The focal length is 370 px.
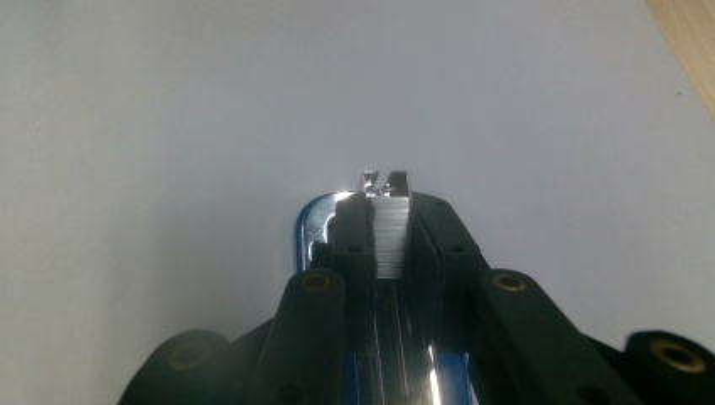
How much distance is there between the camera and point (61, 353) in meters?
0.122

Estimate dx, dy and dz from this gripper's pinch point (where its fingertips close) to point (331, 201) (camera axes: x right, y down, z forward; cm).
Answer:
(-1.8, -0.7, 2.3)

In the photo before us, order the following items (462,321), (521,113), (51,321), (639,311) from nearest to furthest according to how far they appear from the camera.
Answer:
1. (462,321)
2. (51,321)
3. (639,311)
4. (521,113)

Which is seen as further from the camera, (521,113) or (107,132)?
(521,113)

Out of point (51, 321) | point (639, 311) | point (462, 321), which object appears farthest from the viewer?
point (639, 311)

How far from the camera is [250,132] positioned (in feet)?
0.529

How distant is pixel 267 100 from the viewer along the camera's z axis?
0.169 m

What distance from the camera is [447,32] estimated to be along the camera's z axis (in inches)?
7.74

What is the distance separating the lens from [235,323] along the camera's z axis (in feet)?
0.429

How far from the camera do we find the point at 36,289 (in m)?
0.128

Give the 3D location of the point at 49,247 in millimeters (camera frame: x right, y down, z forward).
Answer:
(-113, 17, 134)

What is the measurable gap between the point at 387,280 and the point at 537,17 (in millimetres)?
197

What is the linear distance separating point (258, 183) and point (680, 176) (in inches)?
7.81

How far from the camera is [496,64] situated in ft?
0.628

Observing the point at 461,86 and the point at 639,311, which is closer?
the point at 639,311

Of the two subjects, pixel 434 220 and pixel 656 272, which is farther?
pixel 656 272

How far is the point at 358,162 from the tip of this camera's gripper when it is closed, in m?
0.054

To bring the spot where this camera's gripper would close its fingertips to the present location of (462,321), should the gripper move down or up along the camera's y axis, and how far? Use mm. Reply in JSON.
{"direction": "down", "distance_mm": 18}

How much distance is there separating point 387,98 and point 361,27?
1.83 inches

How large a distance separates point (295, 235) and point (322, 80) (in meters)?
0.080

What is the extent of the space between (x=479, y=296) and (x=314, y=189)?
0.098 metres

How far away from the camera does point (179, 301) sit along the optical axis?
132 millimetres

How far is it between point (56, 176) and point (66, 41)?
0.072 m

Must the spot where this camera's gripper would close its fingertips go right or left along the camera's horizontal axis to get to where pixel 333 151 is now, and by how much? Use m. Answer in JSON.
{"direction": "left", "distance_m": 0.019}

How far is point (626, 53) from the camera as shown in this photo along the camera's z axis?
0.669 ft

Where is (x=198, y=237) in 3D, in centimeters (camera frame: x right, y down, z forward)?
(-6.1, 1.4, 14.1)

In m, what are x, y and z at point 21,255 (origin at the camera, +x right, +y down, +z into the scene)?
(-0.122, 0.020, 0.132)
